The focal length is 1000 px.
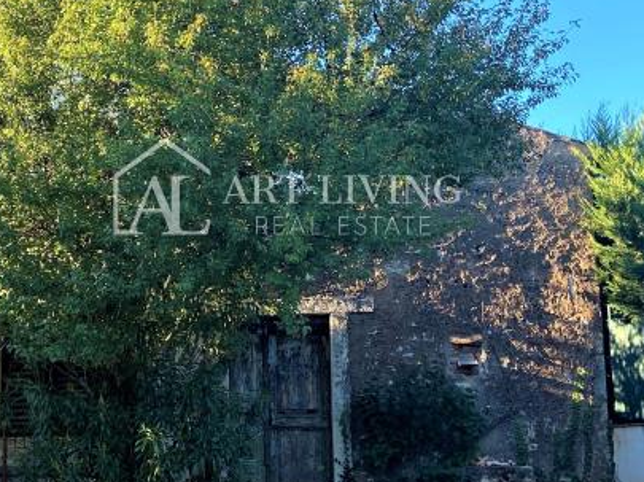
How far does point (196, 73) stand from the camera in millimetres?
6867

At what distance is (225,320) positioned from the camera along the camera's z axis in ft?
26.6

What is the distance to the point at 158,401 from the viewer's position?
27.4ft

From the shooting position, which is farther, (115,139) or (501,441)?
(501,441)

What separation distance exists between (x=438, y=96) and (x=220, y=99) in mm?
2408

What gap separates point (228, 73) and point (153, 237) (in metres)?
1.32

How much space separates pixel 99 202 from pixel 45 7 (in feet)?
4.98

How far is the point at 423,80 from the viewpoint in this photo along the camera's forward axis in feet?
28.1

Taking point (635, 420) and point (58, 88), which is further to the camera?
point (635, 420)

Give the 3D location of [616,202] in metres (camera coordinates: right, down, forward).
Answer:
(3.18, -0.42, 10.96)

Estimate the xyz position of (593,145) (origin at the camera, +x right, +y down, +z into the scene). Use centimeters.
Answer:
(314, -110, 1164)

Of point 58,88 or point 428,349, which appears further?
point 428,349

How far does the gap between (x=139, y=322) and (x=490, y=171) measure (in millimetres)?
3712

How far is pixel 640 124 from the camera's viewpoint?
11.1 m

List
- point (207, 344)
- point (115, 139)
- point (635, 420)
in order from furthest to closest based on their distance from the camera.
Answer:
point (635, 420) > point (207, 344) > point (115, 139)

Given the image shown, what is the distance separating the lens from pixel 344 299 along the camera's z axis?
1162 centimetres

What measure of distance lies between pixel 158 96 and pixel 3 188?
1.25 m

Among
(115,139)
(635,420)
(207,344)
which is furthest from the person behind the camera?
(635,420)

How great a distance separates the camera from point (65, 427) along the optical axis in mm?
8263

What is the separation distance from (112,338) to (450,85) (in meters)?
3.57

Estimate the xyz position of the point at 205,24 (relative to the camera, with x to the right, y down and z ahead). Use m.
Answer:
(-0.84, -1.56, 7.13)

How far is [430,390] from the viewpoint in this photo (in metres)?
11.3

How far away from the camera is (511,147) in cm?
957
